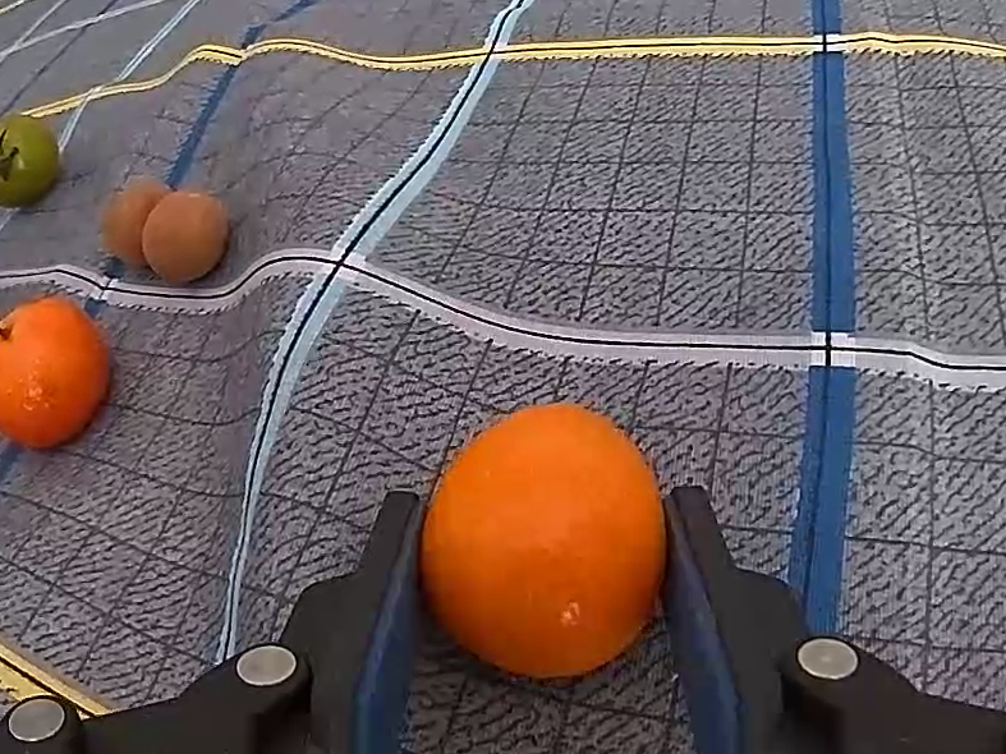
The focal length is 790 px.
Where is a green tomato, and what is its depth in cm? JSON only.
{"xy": [18, 151], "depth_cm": 24.9}
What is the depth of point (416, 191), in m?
0.194
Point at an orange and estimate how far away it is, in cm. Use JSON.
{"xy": [543, 538], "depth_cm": 9.7}
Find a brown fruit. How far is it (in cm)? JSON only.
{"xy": [188, 226], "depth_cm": 19.3}
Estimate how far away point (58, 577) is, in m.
0.148
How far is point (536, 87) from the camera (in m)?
0.224
